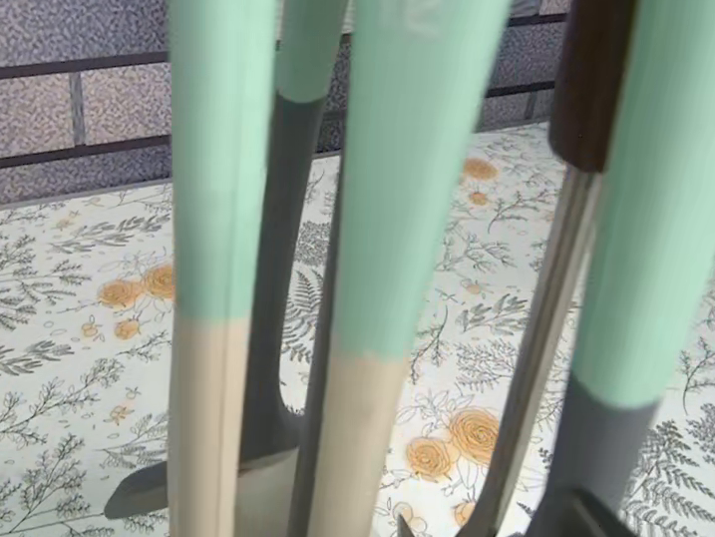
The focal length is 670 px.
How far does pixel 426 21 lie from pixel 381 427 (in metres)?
0.063

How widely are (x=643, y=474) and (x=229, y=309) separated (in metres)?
0.440

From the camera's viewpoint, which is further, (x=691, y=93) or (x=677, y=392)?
(x=677, y=392)

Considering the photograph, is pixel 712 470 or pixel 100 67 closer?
pixel 712 470

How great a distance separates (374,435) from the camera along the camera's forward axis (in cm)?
11.2

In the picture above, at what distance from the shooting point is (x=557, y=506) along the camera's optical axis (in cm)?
11.1

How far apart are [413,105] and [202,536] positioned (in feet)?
0.233

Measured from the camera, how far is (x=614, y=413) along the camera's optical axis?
0.101m

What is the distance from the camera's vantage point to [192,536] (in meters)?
0.108

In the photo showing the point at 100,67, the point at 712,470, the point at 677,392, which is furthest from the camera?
the point at 100,67

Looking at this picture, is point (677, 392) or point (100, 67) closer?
point (677, 392)

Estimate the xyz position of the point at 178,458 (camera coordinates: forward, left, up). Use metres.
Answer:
(0.102, 0.027, -0.025)

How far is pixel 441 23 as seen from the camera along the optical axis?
2.72 inches

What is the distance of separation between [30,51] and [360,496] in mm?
538

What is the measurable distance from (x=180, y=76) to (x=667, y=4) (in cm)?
5.1

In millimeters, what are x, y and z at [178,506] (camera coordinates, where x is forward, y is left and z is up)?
(106, 28, -33)

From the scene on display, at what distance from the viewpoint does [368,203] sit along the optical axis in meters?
0.084

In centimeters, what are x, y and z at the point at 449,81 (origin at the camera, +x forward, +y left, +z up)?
(7.3, -1.0, 1.9)

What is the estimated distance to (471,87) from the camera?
0.245ft

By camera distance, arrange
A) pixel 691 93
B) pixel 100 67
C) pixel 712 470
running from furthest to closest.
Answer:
pixel 100 67 → pixel 712 470 → pixel 691 93

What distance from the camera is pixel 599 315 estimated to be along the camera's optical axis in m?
0.095

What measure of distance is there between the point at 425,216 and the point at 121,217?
0.538m

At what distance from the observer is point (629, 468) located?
10.8 cm
